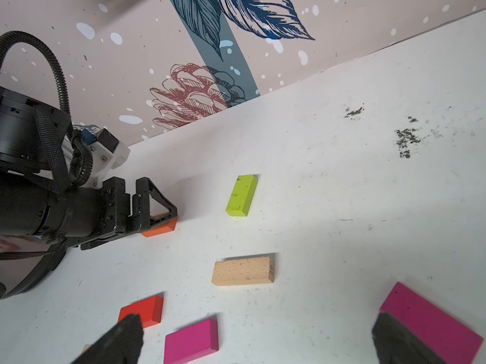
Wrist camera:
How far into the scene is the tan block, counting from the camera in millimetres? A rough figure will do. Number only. 275
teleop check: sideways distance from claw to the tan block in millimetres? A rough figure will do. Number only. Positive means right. -19
